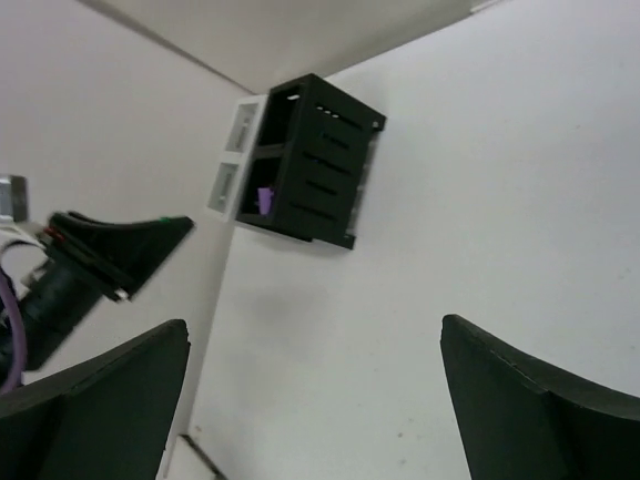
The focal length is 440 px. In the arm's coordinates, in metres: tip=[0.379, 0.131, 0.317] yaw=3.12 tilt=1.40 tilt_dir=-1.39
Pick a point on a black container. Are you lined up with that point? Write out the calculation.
Black container: at (316, 133)
Where the gripper would land, going straight down: (628, 398)
Gap right in the image ≈ -0.212 m
Gap up in the image ≈ 0.327 m
Image right, in the arm's axes = (cos(yaw), sin(yaw)) = (cos(3.12), sin(3.12)) = (-1.000, 0.022)
Image up, in the arm's axes = (-sin(yaw), cos(yaw)) = (-0.022, -1.000)
Move = gap right × image right + gap up × image up = -0.212 × (-1.000, 0.022) + 0.327 × (-0.022, -1.000) = (0.205, -0.332) m
New position = tip + move = (0.379, 0.131) + (0.205, -0.332) = (0.584, -0.201) m
Distance to move = √(0.205² + (-0.332)²) = 0.390 m
Lined up (within 0.02 m)? 0.390 ≥ 0.02, so no
